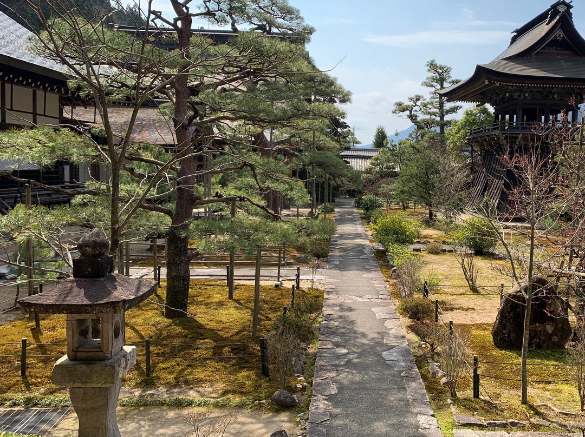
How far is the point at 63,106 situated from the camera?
18.7m

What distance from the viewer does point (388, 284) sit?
1455 cm

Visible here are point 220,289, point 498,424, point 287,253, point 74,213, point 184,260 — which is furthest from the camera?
point 287,253

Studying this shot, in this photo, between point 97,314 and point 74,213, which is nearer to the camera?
point 97,314

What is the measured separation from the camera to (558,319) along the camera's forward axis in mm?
9367

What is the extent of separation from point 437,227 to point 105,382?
79.3ft

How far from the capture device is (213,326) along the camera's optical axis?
1076 cm

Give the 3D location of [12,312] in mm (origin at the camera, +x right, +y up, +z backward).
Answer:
(-6653, -2230, -11617)

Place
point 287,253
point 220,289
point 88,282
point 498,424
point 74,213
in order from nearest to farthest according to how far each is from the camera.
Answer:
point 88,282 → point 498,424 → point 74,213 → point 220,289 → point 287,253

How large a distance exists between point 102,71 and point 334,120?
28.3 meters

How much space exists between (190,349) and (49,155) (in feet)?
14.2

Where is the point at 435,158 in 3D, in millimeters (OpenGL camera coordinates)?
(7862, 3284, -26859)

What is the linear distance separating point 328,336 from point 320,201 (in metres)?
28.1

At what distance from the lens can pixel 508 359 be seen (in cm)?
884

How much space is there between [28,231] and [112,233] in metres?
2.10

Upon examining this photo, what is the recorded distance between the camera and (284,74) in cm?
981

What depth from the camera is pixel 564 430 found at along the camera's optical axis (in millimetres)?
6215

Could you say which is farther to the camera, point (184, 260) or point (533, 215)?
point (184, 260)

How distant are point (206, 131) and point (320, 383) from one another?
5856 mm

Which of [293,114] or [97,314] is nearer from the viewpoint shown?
[97,314]

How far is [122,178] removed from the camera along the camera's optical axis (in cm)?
1134

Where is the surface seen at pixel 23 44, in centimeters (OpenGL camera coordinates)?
(-824, 534, -1496)

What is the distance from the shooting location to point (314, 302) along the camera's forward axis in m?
11.9
